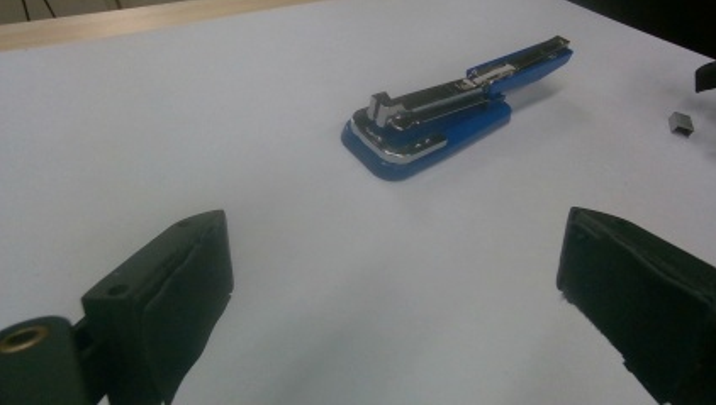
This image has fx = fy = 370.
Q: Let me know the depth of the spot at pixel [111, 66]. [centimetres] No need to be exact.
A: 27 cm
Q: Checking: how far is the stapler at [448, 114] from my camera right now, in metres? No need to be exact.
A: 0.25 m
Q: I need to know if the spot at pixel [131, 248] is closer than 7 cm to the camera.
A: no
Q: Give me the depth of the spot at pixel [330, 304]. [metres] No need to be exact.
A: 0.17 m
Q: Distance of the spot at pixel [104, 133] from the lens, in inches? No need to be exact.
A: 9 in
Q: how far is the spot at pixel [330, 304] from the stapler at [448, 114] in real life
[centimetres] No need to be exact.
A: 15 cm
